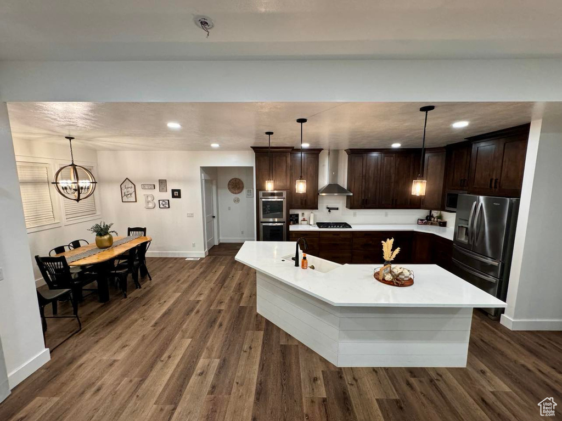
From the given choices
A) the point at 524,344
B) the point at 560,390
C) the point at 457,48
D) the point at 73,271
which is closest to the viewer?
the point at 457,48

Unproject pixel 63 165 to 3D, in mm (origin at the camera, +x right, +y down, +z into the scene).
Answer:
(-4503, -934, 4508)

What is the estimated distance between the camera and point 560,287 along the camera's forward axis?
2.77 meters

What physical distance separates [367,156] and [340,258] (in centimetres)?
238

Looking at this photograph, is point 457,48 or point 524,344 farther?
point 524,344

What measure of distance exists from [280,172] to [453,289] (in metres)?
3.68

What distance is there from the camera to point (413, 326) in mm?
2211

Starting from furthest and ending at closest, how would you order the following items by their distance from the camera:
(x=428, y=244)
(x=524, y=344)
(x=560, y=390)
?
1. (x=428, y=244)
2. (x=524, y=344)
3. (x=560, y=390)

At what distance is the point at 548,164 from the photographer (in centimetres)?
258

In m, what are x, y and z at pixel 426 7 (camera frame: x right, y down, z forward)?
(0.82, -1.14, 1.22)

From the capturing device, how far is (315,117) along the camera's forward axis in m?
2.46

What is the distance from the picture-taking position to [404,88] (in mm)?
1838

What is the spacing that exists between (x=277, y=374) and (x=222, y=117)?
2.79 m

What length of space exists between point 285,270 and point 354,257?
2.82m

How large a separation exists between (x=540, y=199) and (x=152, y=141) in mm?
5836

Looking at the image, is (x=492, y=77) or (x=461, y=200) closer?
(x=492, y=77)

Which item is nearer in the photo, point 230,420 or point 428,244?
point 230,420

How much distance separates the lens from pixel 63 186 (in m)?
3.93

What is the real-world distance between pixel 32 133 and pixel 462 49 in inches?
215

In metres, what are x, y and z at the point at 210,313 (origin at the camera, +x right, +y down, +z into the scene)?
(-1.06, 1.54, 3.25)

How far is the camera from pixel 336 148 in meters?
4.91

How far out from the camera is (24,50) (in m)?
1.67

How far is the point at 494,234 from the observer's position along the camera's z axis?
3.01 m
